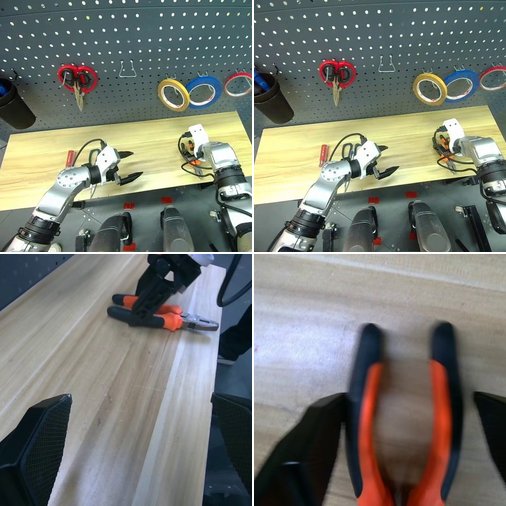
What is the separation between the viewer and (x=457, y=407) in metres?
0.09

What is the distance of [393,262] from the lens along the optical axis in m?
0.11

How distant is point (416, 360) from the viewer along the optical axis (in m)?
0.11

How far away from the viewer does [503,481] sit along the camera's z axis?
0.08 metres

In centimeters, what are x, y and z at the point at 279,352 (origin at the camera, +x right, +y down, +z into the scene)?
(-5.4, -1.5, 11.3)

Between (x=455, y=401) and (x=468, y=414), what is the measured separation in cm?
1.8

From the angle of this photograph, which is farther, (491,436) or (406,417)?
(406,417)

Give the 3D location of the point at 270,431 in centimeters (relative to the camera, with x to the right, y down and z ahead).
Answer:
(-6.0, 2.8, 11.6)

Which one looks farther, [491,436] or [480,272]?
[480,272]

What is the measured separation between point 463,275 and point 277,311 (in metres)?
0.10

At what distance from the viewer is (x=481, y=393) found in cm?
9.1

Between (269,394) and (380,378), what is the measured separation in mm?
62

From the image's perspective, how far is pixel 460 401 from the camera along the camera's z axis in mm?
95

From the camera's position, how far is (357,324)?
4.33 inches

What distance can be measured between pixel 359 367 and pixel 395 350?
23 millimetres

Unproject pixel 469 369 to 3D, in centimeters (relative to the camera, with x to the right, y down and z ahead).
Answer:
(4.7, -0.6, 10.7)

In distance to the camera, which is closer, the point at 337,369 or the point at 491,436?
the point at 491,436

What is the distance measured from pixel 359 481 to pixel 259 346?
0.09 meters

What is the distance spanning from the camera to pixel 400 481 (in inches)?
4.22

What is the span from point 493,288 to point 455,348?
4.2 centimetres

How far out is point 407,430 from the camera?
107 mm
